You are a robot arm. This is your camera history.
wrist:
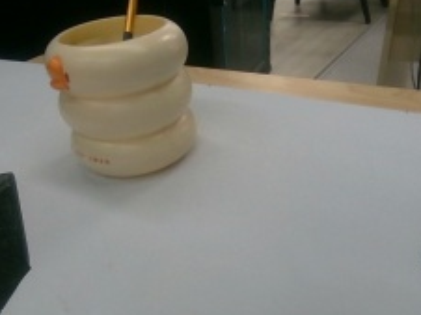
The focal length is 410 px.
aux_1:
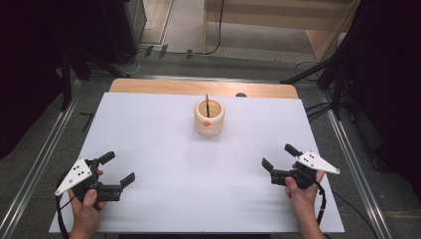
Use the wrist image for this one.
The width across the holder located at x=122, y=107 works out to 0.095 meters.
